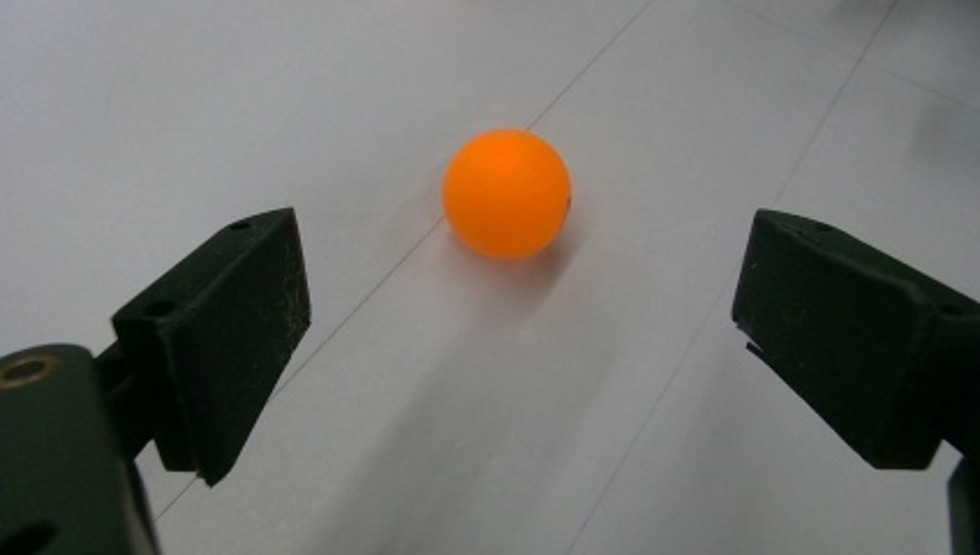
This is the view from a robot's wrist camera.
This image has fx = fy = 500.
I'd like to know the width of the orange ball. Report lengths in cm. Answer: 3.6
